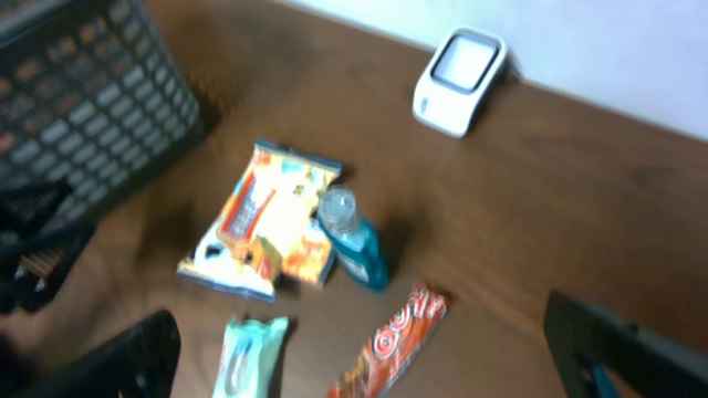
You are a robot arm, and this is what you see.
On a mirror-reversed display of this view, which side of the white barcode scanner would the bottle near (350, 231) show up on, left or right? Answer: right
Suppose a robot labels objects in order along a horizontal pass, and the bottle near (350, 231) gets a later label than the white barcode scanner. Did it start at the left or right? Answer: right
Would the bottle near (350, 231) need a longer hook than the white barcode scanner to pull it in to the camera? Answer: no
